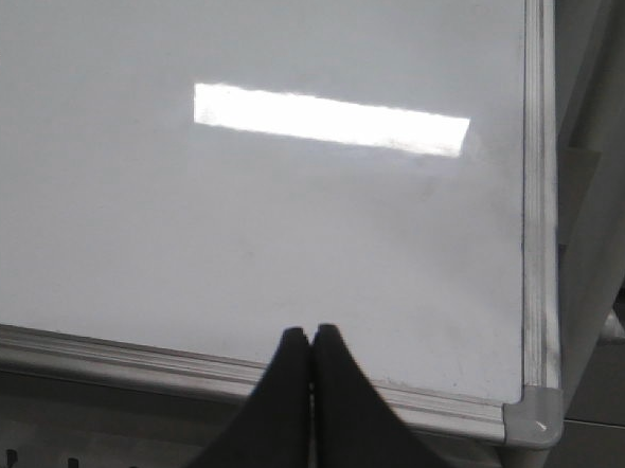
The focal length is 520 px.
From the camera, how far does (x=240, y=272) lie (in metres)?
0.285

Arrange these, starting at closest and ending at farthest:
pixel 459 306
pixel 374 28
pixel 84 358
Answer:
pixel 84 358
pixel 459 306
pixel 374 28

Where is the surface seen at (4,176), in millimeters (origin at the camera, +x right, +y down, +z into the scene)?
(-169, -32, 286)

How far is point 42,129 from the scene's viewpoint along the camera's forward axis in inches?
11.66

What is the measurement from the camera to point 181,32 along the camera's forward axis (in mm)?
323

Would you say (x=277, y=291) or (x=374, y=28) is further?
(x=374, y=28)

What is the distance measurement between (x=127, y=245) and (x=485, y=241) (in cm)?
20.3

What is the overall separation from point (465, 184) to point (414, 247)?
2.06 inches

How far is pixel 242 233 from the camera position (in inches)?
11.48

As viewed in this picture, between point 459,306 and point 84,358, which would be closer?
point 84,358

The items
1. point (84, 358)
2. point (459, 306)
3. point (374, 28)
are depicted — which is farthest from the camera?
point (374, 28)

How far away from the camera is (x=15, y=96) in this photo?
0.300 m

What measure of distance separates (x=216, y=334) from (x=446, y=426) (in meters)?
0.124

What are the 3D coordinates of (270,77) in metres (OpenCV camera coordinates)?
(-0.026, -0.097, 0.321)

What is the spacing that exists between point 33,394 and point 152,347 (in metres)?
0.069

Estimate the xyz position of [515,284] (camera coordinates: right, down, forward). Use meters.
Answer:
(0.115, 0.028, 0.295)

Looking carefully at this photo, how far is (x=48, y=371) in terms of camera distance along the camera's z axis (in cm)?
25.9

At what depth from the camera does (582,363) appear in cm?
26.6

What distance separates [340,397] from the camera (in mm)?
84

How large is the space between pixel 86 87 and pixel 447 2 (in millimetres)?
239

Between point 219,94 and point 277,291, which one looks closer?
point 277,291

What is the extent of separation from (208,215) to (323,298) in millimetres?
80

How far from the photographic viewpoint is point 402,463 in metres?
0.066
